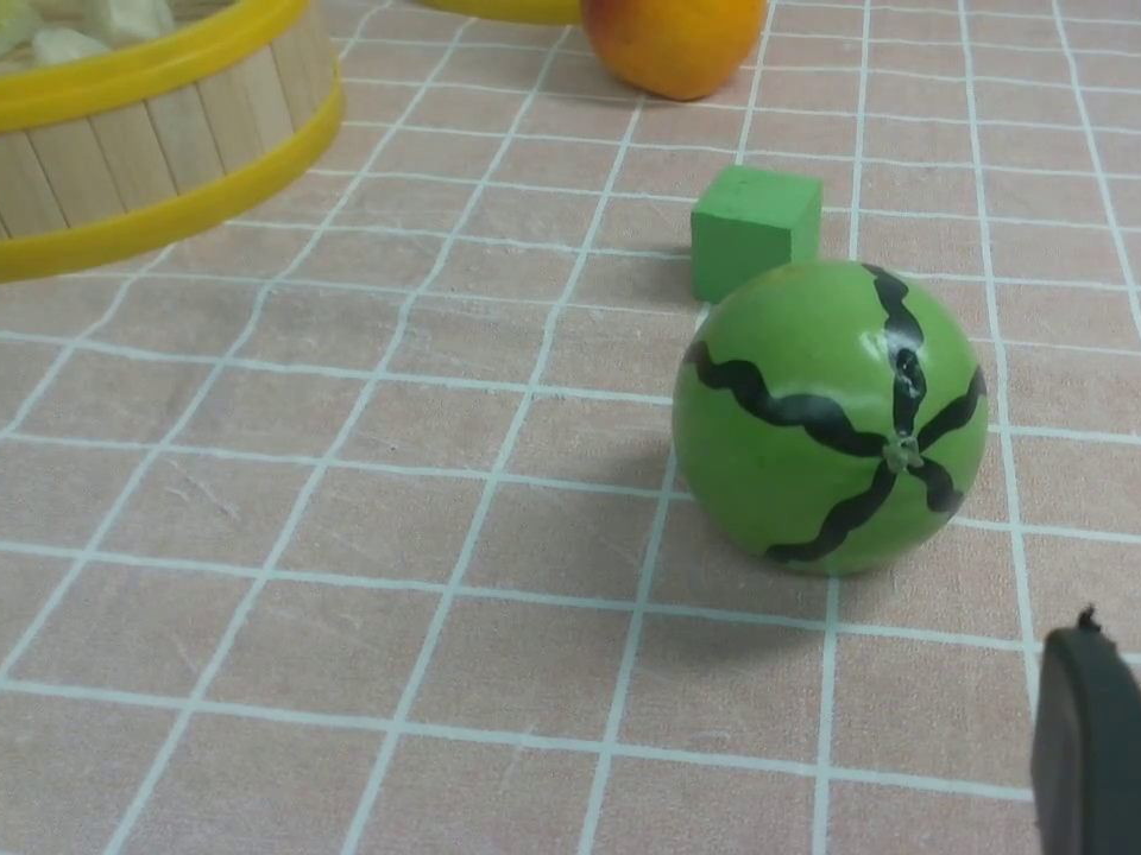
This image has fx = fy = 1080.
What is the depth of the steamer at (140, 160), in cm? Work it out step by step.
Real span ≈ 7.0 cm
Edge pixels: (109, 52), (165, 245)
Span in the image = √((165 - 109)² + (245 - 52)²) = 201 px
Distance from the camera = focal length · real span / span in the image = 1080 · 7.0 / 201 = 37.6 cm
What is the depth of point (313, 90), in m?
0.440
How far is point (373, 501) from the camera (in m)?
0.302
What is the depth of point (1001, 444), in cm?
32.1
